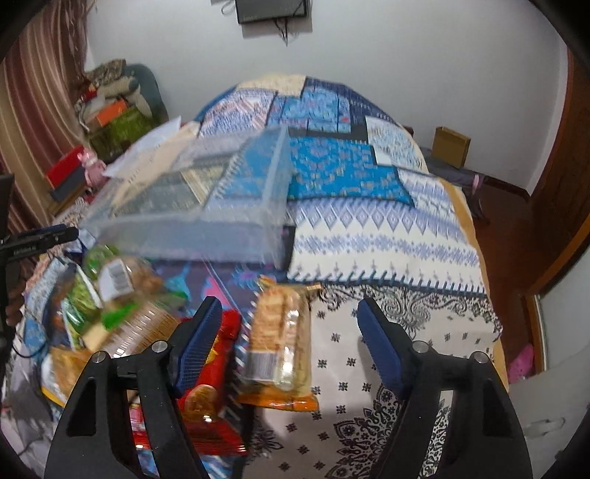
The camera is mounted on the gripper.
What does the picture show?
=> A gripper reaches over a bed with a patterned patchwork cover, where several packaged items lie beside a clear plastic bin.
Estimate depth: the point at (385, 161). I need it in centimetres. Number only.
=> 33.6
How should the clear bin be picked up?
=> By its rim, keeping it level.
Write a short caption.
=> Packaged goods and a clear bin on a patchwork-covered bed.
